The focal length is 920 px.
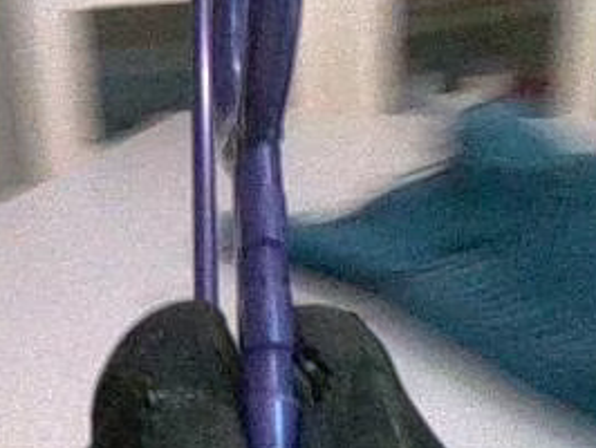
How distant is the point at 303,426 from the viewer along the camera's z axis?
7.5cm

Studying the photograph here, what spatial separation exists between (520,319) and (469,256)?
0.06m

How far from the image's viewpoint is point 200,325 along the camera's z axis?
0.275 ft

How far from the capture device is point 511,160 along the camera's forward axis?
436 millimetres

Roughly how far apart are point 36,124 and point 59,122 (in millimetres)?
26

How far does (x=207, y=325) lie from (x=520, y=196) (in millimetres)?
352

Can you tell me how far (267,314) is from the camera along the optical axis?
0.08 metres

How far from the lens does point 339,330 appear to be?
0.281ft

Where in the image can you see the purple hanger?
(265,81)

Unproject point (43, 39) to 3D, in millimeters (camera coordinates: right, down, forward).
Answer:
(-290, -211, 1016)

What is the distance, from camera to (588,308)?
33.6cm

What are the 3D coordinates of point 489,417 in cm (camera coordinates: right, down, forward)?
(6.6, 6.8, 32.3)

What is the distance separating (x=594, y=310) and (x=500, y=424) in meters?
0.05

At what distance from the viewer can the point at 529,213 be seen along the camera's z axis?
40.7 cm

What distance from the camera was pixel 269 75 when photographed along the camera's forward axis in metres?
0.09
